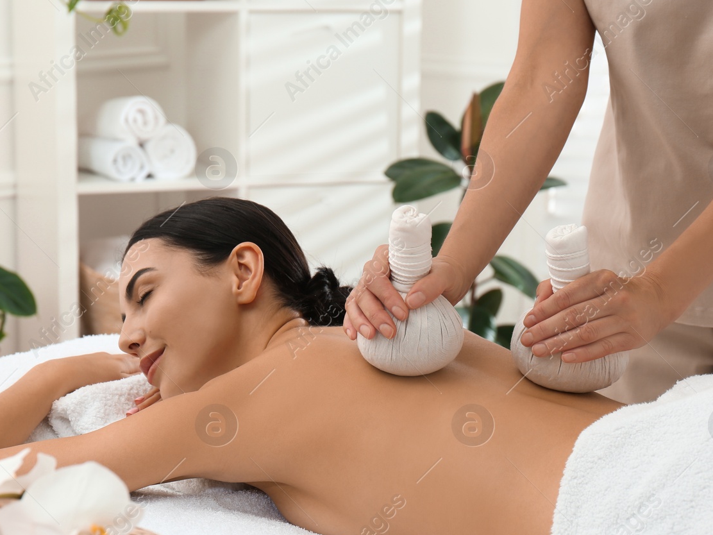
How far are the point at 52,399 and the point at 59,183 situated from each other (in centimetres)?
119

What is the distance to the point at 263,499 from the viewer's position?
1.27 meters

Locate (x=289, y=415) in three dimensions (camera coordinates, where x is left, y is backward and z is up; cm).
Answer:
(8, -113, -18)

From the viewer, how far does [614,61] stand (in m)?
1.31

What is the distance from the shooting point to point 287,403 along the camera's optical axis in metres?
1.14

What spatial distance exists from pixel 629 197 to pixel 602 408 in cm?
36

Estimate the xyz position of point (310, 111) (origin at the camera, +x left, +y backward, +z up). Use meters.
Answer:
(0.13, -2.69, 0.44)

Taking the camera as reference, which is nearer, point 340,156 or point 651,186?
point 651,186

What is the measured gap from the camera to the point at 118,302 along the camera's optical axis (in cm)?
246

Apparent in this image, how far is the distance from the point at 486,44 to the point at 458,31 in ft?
0.46

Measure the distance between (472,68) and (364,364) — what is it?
7.25 feet

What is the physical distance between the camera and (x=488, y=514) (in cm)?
104

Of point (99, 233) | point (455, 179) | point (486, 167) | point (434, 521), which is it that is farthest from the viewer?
point (99, 233)

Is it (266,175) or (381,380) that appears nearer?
(381,380)

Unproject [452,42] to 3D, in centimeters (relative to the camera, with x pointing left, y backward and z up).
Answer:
(-33, -326, 77)

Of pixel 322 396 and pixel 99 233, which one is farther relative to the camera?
pixel 99 233

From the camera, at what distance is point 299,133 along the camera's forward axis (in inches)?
106

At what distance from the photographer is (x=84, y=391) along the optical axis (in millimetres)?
1338

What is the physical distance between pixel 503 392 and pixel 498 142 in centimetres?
36

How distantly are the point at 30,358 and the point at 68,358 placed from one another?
0.14 meters

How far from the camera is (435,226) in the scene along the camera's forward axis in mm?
2451

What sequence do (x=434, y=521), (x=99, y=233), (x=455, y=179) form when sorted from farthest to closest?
(x=99, y=233)
(x=455, y=179)
(x=434, y=521)

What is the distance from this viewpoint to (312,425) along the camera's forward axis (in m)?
1.13
